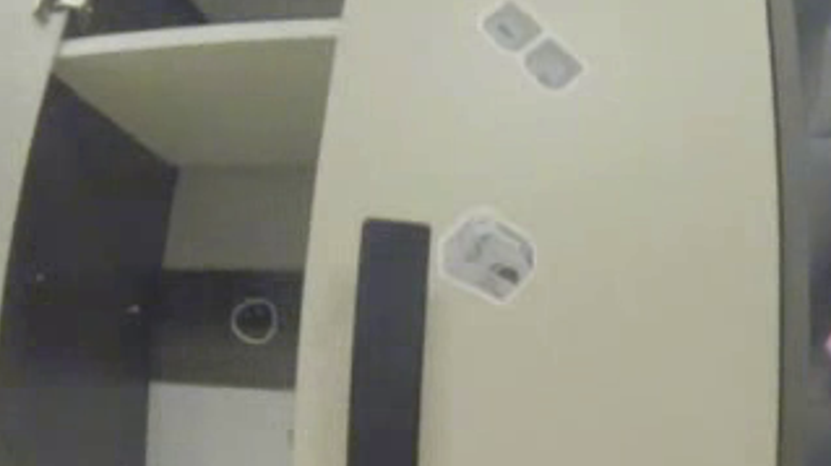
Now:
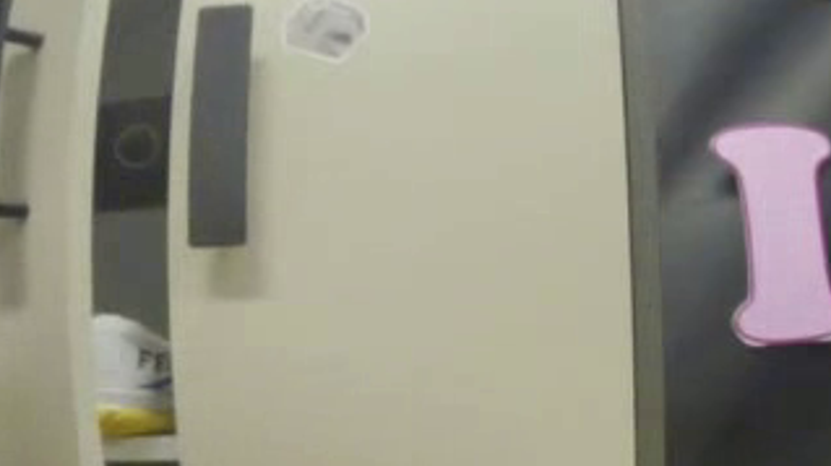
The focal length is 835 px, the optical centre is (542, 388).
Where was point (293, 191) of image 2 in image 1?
[433, 455]
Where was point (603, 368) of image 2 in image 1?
out of view
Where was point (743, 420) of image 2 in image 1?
out of view
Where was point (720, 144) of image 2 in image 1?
out of view
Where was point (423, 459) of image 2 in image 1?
out of view
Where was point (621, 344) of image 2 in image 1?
out of view
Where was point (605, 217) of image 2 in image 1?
out of view
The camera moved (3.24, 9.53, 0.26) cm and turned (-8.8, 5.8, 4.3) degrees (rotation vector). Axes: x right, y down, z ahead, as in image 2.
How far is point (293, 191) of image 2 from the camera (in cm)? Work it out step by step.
In image 1: (433, 455)
Lens distortion: too large to triangulate
Estimated depth ≈ 40.7 cm
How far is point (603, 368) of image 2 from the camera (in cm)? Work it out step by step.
In image 1: out of view, so can't triangulate
Estimated depth ≈ 44.8 cm
